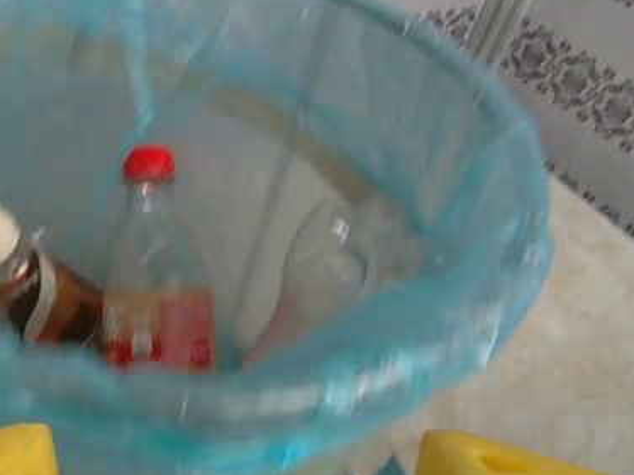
### The red cap located at (x=150, y=162) right of hand? (yes/no)
No.

### Moving the gripper 0.12 m ahead, are its fingertips left short of the red cap located at (x=150, y=162)? (yes/no)
Yes.

